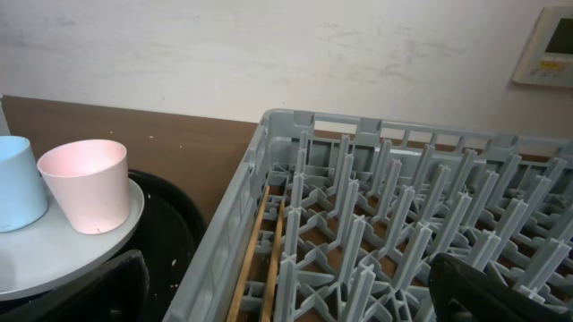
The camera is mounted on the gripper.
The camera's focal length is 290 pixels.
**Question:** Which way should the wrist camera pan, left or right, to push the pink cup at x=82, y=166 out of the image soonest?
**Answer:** right

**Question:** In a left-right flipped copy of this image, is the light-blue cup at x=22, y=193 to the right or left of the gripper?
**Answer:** right

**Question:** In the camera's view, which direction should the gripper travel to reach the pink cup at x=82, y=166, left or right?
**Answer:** left

